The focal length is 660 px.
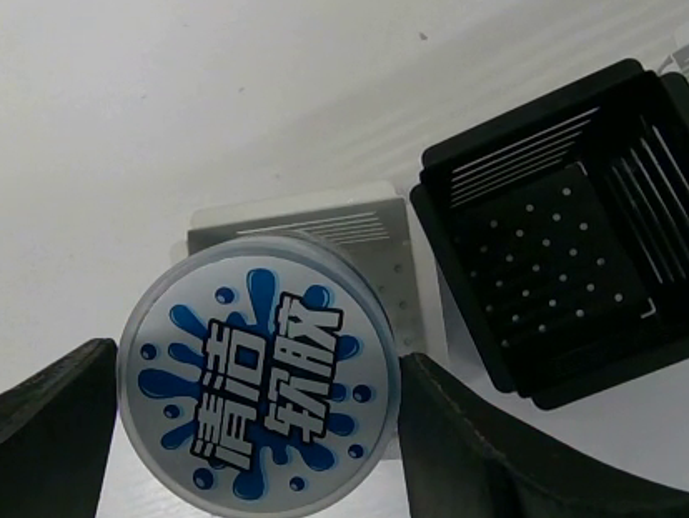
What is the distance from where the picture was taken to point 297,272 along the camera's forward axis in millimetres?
137

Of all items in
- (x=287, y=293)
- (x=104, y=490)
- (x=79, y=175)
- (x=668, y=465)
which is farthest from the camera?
(x=79, y=175)

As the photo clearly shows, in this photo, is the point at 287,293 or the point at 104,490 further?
the point at 104,490

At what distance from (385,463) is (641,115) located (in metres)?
0.181

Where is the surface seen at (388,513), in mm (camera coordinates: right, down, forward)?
(20, 118, 300)

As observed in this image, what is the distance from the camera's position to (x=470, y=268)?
0.996 ft

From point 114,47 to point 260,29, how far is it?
0.083 metres

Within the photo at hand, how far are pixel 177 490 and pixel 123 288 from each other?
21.8 cm

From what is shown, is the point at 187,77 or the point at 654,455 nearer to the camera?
the point at 654,455

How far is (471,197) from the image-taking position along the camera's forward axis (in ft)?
0.921

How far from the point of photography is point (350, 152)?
0.323 m

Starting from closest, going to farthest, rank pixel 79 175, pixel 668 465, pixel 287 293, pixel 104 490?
1. pixel 287 293
2. pixel 668 465
3. pixel 104 490
4. pixel 79 175

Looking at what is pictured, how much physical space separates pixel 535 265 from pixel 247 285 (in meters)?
0.195

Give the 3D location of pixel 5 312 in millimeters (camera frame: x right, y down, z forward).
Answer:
(-186, 29, 341)

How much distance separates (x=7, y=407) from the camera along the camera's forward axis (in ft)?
0.319

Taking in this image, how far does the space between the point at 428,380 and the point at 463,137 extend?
102 millimetres

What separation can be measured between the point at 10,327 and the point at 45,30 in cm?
16.7

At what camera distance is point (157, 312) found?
136 millimetres

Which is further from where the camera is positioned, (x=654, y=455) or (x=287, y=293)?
(x=654, y=455)

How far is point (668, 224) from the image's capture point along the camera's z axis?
239mm

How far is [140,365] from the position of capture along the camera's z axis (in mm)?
135

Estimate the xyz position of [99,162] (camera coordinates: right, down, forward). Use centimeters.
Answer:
(-13.2, -5.2, 34.3)

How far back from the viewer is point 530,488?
7.3 cm
